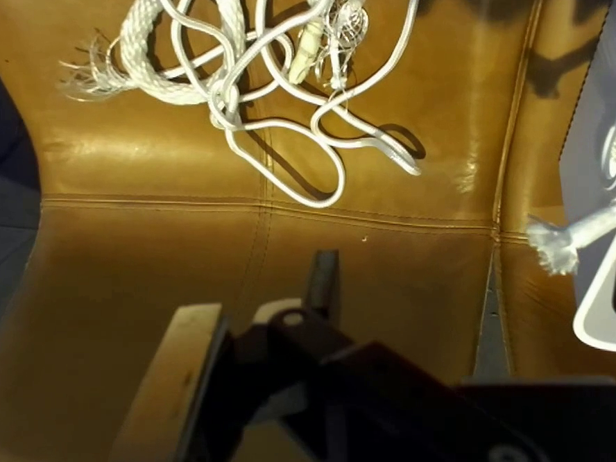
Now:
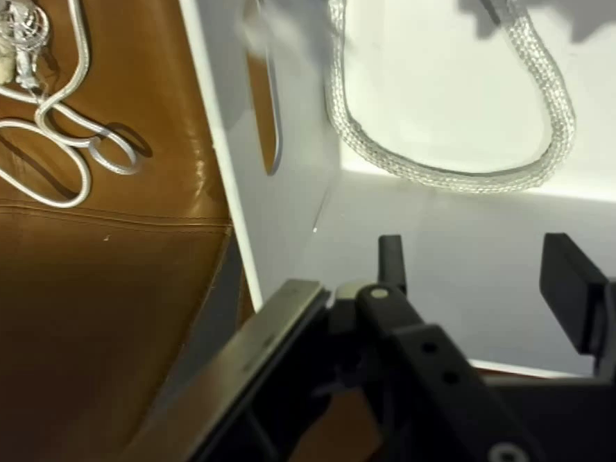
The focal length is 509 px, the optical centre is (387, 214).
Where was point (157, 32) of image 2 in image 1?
[482, 33]
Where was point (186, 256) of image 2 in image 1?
[459, 258]
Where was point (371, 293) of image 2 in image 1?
on the gripper
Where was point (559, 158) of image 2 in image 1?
out of view
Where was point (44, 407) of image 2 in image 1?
hidden
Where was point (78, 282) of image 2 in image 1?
[350, 283]
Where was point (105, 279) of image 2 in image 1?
[379, 280]
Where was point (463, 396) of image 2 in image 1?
on the gripper
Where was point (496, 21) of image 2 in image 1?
out of view
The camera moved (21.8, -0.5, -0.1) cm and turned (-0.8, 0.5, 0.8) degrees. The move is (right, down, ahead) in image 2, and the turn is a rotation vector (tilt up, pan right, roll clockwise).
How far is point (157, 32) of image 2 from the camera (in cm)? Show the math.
Match in image 1: (482, 33)
Lens distortion: small
Without the rotation = (482, 33) rotated by (0.8, -0.5, -0.8) degrees = (475, 24)
Shift in x = 475 - 157 = 318 px
Pixels from centre = 475 - 387 = 88 px
Depth = (focal length * move right - pixels from centre * move ahead) / shift = (509 * 21.8 - 88 * (-0.1)) / 318 = (11096.2 - (-8.8)) / 318 = 11105 / 318 = 34.9 cm
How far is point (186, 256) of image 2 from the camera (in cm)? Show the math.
Match in image 1: (459, 258)
Lens distortion: small
Without the rotation = (459, 258) rotated by (0.8, -0.5, -0.8) degrees = (455, 250)
Shift in x = 455 - 186 = 269 px
Pixels from centre = 455 - 387 = 68 px
Depth = (focal length * move right - pixels from centre * move ahead) / shift = (509 * 21.8 - 68 * (-0.1)) / 269 = (11096.2 - (-6.8)) / 269 = 11103 / 269 = 41.3 cm
